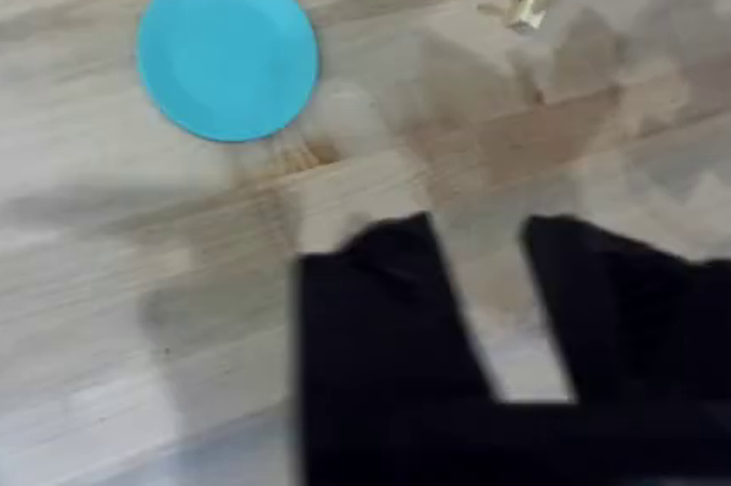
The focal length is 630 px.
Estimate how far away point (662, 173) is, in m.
0.490
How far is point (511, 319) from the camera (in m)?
0.443
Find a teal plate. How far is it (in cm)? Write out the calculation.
Location: (226, 40)
Edge pixels: (138, 54), (318, 54)
Apparent size = 318 - 138 = 180 px
Real size ≈ 11.4 cm
Distance from the camera = focal length · real size / apparent size = 630 · 11.4 / 180 = 39.9 cm
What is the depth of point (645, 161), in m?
0.487
